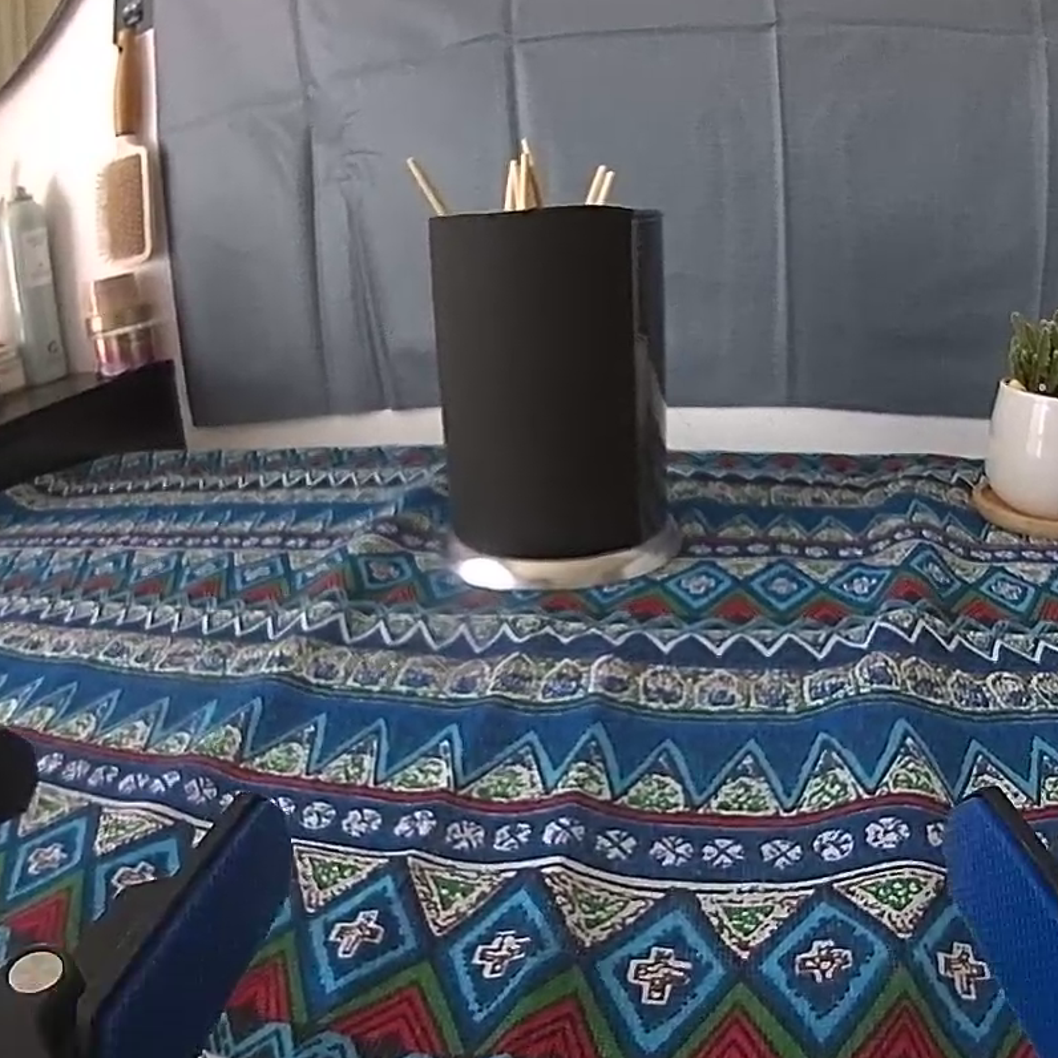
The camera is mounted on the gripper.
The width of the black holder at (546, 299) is 9.8 cm.
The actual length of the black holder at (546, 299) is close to 16.1 cm.
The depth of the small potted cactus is 37.1 cm.
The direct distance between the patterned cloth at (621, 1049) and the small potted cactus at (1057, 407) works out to 36.9 cm.
